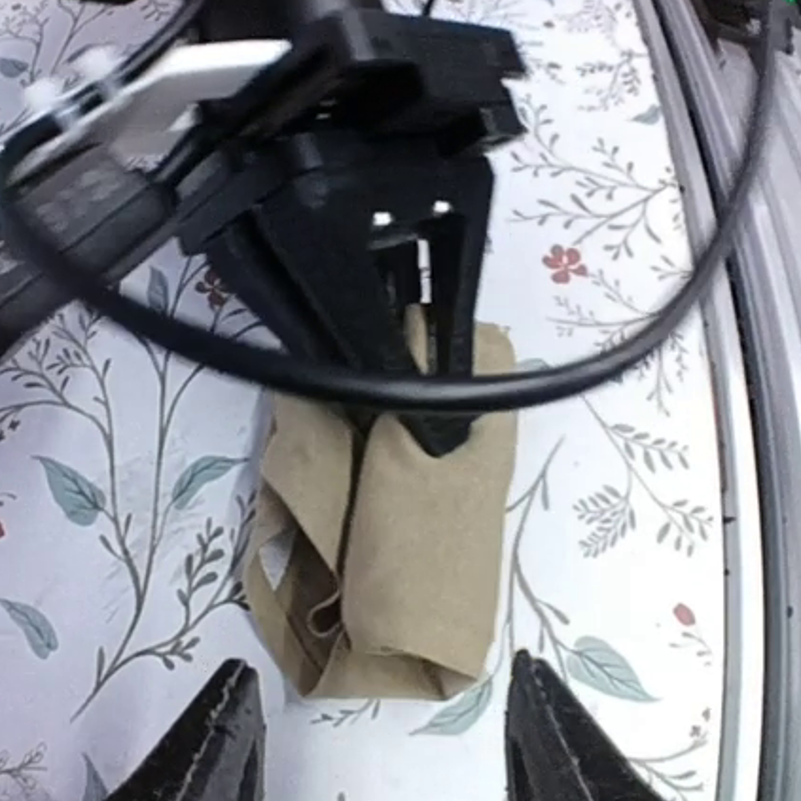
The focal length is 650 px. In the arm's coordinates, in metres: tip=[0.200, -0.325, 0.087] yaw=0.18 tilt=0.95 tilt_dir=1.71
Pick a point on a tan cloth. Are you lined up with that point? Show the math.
Tan cloth: at (398, 623)
Spot straight below the gripper: (369, 686)
Error right in the picture ≈ 0.006 m
Error up in the picture ≈ 0.015 m
Picture right, in the arm's axes = (cos(yaw), sin(yaw)) = (cos(0.18), sin(0.18)) = (0.984, 0.179)
Picture up, in the arm's axes = (-sin(yaw), cos(yaw)) = (-0.179, 0.984)
Move = error right · picture right + error up · picture up = 0.006 · (0.984, 0.179) + 0.015 · (-0.179, 0.984) = (0.003, 0.016) m
Goal = tip + move = (0.200, -0.325) + (0.003, 0.016) = (0.203, -0.309) m
Length of the move = √(0.003² + 0.016²) = 0.016 m
Lined up (within 0.02 m)? 0.016 < 0.02, so yes
